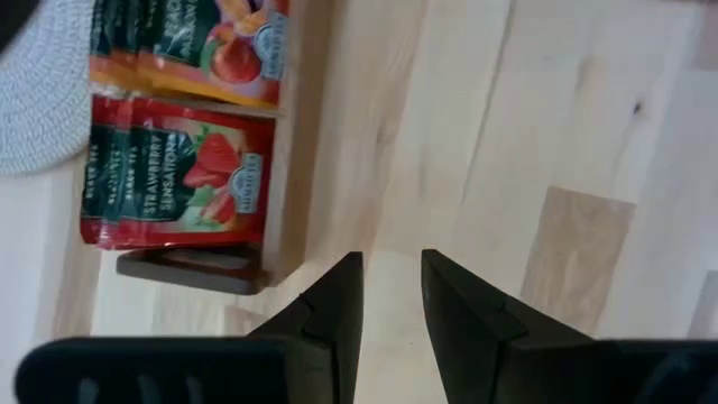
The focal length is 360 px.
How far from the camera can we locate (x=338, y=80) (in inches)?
8.25

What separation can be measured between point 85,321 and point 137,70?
192mm

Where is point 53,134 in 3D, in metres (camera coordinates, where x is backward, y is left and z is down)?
(-0.228, 0.195, -0.045)

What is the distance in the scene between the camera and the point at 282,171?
168 millimetres

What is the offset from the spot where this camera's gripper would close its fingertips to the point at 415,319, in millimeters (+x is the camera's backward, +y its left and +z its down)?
(-105, -22, 48)

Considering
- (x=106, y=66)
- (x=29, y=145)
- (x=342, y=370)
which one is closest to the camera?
(x=342, y=370)

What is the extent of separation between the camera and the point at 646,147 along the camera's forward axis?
191mm

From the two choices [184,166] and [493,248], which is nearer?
[184,166]

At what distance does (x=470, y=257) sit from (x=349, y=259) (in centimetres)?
12.9

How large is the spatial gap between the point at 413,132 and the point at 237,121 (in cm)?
9.5

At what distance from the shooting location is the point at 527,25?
0.637 ft

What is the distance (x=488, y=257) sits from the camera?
20.6 centimetres

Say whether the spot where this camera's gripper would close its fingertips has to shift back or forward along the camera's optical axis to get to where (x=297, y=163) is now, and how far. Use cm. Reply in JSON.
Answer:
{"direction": "forward", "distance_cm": 7.2}

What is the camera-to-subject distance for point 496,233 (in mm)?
205

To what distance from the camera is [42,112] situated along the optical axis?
228 mm

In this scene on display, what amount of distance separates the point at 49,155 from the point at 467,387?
0.278m

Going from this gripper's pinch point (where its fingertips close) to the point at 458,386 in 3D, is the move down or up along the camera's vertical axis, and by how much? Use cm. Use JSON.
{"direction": "down", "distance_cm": 2.0}

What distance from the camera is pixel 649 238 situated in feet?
0.637

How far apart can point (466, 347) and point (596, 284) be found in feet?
0.552

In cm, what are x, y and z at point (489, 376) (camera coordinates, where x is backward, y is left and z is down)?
(-6.2, -2.2, 3.0)

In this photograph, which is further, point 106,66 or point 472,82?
point 472,82

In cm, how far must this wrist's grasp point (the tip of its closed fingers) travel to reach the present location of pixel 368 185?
10.7

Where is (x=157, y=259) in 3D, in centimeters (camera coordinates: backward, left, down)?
(-16.9, 9.5, 2.5)

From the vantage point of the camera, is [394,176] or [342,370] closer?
[342,370]

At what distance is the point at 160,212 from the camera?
167 millimetres

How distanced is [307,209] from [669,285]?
203 millimetres

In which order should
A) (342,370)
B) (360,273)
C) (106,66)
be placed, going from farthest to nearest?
(106,66) → (360,273) → (342,370)
